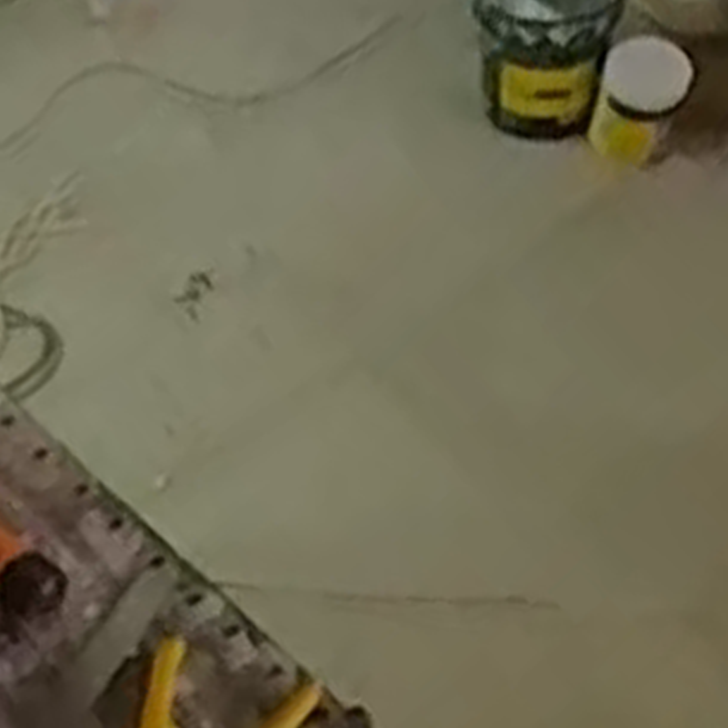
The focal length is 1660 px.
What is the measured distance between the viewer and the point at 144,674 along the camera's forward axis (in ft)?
4.061

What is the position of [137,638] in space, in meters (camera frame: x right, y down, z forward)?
(-0.178, 0.215, 1.287)

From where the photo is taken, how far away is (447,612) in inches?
104.15

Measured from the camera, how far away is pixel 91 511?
54.03 inches

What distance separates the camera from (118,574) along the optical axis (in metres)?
1.360

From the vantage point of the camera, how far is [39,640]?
1271 mm

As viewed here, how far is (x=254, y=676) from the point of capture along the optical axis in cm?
126.4

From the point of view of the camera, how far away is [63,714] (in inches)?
47.60

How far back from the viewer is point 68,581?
4.200ft

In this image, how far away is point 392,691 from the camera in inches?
104.15
